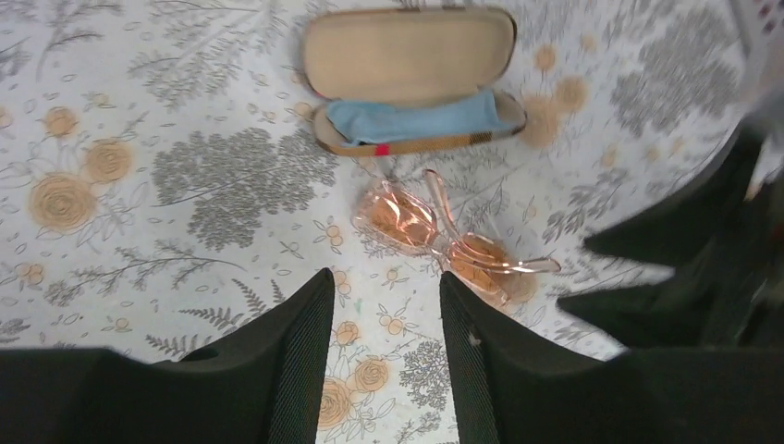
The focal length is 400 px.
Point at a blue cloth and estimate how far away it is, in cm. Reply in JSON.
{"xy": [371, 124], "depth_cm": 28.4}
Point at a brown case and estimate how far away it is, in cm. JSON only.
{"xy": [404, 57], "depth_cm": 30.6}
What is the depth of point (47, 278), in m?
0.27
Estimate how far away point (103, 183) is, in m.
0.28
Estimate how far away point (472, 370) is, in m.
0.09
